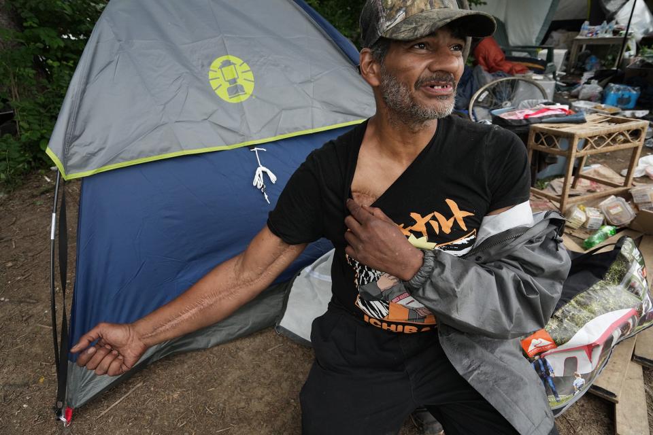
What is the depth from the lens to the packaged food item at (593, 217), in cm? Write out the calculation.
Edge pixels: (593, 207), (593, 230)
Real size parallel to the image plane ≈ 17.3 cm
Apparent size = 230 − 207 = 23 px
Focal length ≈ 390 px
Distance = focal length × real size / apparent size = 390 × 17.3 / 23 = 293.3 cm
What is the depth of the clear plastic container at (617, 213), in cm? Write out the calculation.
Edge pixels: (608, 197), (626, 226)
Real size parallel to the image plane ≈ 26.2 cm
Apparent size = √((626 − 608)² + (226 − 197)²) = 34 px
Distance = focal length × real size / apparent size = 390 × 26.2 / 34 = 300.5 cm
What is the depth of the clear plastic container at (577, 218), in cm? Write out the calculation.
Edge pixels: (576, 204), (576, 229)
Real size parallel to the image plane ≈ 19.0 cm
Apparent size = 229 − 204 = 25 px
Distance = focal length × real size / apparent size = 390 × 19.0 / 25 = 296.4 cm
